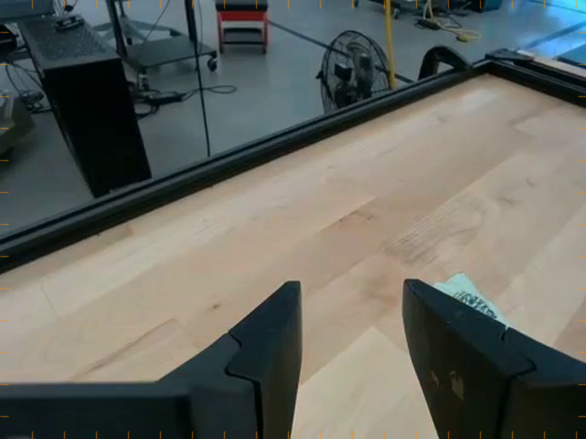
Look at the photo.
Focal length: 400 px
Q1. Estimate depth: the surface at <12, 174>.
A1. Close to 180 centimeters.

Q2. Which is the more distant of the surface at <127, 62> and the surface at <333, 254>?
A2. It's the surface at <127, 62>.

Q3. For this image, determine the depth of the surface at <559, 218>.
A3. 37 centimeters from the camera.

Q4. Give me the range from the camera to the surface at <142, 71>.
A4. The depth is 262 centimeters.

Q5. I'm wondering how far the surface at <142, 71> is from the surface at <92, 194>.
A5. That's roughly 131 centimeters.

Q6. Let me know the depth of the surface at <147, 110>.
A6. Looks like 231 centimeters.

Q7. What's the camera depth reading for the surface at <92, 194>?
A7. Somewhere near 165 centimeters.

